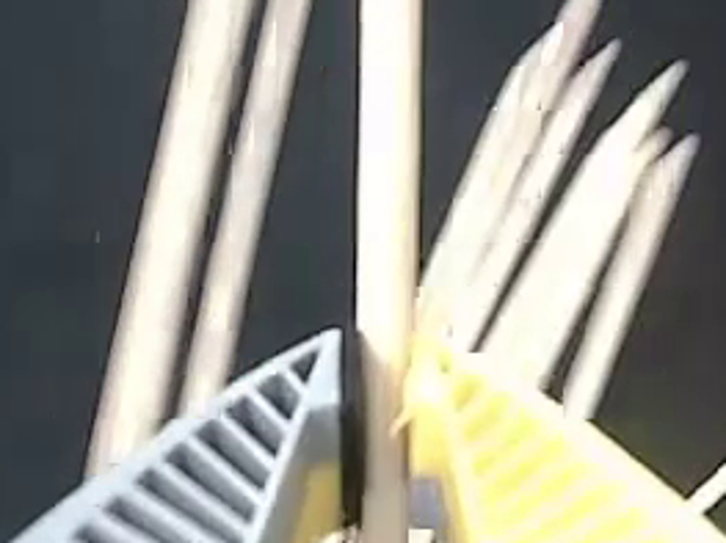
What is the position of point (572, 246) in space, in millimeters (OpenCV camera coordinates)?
(69, -8, 409)

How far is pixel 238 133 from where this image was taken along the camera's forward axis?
1.396 feet

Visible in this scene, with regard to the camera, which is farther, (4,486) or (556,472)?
(4,486)

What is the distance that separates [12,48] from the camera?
1.434ft

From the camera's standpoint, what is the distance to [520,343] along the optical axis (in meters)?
0.395

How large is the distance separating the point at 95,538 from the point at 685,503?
303 millimetres

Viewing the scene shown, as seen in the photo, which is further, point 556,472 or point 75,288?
point 75,288

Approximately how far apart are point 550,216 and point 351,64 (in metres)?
0.089

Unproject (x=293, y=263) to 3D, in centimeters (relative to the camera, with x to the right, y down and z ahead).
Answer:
(-2.2, -0.3, 40.5)

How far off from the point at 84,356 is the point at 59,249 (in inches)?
1.50

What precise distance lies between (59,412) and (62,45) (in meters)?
0.133

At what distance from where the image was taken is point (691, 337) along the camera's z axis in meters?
0.397

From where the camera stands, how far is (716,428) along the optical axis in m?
0.384

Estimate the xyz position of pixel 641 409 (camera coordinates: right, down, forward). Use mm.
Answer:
(85, 42, 387)

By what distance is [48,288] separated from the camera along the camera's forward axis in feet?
1.313

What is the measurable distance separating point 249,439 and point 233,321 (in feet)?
0.936

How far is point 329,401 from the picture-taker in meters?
0.120

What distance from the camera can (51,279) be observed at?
401mm

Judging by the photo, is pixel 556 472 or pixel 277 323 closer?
pixel 556 472

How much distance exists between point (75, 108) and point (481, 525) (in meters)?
0.348

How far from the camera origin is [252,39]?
442 millimetres
